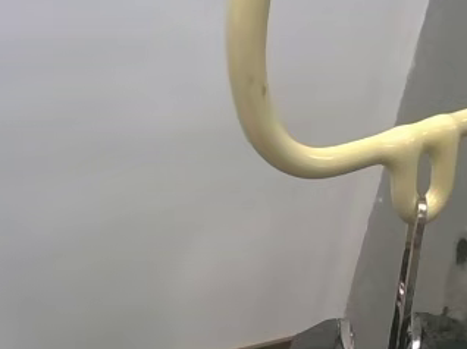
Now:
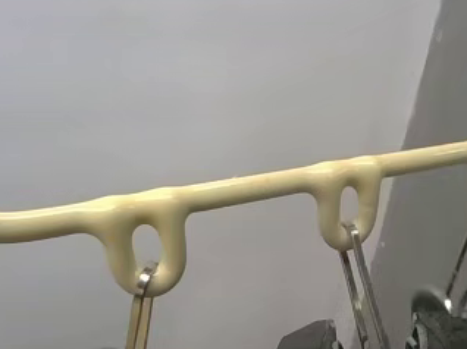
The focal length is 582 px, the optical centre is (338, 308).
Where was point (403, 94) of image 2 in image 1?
[402, 46]
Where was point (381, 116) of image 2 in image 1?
[380, 69]
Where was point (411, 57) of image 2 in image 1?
[412, 8]
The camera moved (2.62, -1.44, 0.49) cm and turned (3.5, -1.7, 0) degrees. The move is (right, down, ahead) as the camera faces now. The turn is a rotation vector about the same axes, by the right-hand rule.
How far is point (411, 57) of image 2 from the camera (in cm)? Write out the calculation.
Same point in image 1: (412, 8)
Lens distortion: small
With the camera's turn undone = (412, 8) rotated by (-3.5, 1.7, 0) degrees = (427, 51)
Shift in x = 427 − 411 = 16 px
Pixels from centre = 427 − 338 = 89 px
Depth = (focal length × move right − pixels from centre × move ahead) / shift = (582 × 2.62 − 89 × 0.49) / 16 = (1524.84 − 43.61) / 16 = 1481.23 / 16 = 92.6 cm
